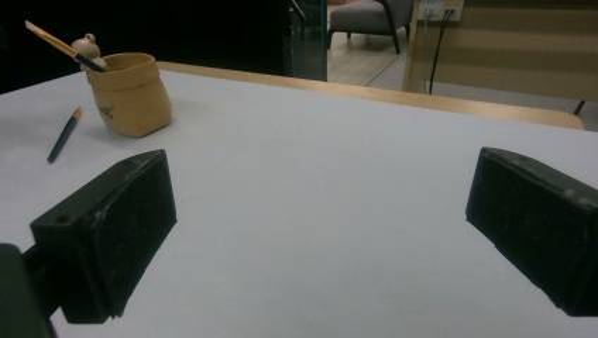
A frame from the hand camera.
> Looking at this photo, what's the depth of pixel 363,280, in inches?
The depth is 7.1 in.
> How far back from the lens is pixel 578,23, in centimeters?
Around 110.7 cm.
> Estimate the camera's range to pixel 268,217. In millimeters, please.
232 mm from the camera.
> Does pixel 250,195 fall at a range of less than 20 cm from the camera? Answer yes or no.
No.
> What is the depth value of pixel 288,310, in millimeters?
The depth is 169 mm.
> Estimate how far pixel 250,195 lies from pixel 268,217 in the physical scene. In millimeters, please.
Around 33 mm, point to point.
